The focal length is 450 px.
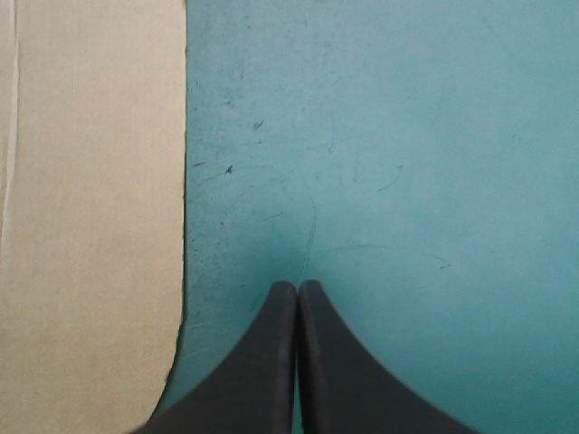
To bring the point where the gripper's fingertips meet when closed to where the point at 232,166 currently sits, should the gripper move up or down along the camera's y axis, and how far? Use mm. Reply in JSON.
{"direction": "up", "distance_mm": 50}

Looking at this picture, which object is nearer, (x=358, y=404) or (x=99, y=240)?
(x=358, y=404)

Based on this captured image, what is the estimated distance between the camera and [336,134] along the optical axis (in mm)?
272

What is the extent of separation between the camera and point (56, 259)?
0.25 metres

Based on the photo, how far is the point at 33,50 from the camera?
0.880 feet

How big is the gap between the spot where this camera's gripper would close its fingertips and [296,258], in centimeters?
14.0

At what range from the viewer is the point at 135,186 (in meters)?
0.26

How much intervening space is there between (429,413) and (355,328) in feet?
0.66

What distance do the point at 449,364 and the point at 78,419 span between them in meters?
0.21

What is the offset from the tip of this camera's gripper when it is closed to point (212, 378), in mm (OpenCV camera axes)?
(-14, -2, -47)

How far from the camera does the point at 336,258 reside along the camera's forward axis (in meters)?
0.26

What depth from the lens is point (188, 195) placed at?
0.27 metres

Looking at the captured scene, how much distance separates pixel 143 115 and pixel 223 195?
0.07m

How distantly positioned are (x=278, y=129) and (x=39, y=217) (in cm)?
14.5

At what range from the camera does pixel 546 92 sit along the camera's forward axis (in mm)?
277

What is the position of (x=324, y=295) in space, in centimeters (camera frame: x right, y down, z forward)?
(0.9, 2.4, 10.7)

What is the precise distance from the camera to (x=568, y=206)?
10.63 inches

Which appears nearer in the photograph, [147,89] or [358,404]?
[358,404]

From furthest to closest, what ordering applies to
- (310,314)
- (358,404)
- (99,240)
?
(99,240) → (310,314) → (358,404)

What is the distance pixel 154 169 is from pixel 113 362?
10.9cm

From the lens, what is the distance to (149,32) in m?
0.27

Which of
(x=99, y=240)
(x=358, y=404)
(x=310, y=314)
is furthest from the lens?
(x=99, y=240)

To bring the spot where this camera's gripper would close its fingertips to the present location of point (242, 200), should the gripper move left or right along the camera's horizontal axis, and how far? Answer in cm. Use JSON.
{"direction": "left", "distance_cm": 2.9}

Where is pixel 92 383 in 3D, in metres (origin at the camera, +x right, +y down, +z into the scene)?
(-0.105, 0.101, 0.243)

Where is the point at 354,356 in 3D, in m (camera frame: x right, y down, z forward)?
(0.012, 0.029, 0.082)

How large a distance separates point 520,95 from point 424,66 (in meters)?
0.06
